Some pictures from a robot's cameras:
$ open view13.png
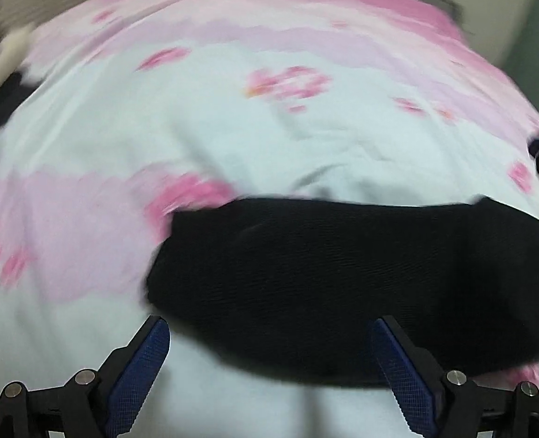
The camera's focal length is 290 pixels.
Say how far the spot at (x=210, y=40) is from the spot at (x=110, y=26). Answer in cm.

26.9

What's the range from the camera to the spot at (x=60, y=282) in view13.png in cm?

17.4

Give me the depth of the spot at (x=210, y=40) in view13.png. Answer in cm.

38.5

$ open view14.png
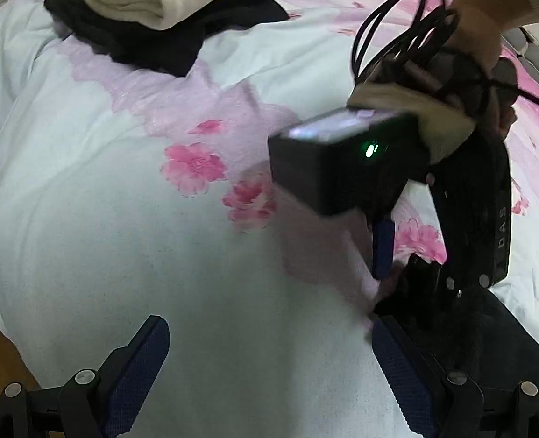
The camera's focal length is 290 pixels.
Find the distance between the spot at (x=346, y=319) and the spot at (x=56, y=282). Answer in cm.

18.3

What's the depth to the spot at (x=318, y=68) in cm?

31.6

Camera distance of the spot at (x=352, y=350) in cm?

16.8

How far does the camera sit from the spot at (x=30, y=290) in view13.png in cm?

15.9

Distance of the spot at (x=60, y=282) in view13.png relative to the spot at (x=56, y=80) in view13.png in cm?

35.9

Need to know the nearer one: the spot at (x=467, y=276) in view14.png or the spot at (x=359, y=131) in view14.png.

spot at (x=359, y=131) in view14.png

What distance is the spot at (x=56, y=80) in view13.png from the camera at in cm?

32.3

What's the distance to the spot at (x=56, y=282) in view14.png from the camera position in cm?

12.8

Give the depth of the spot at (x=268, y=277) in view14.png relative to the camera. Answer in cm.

17.3

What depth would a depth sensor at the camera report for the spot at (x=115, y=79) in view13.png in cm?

31.3

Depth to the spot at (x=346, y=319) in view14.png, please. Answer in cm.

17.8

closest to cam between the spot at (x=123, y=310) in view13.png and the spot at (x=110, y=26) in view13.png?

spot at (x=123, y=310) in view13.png

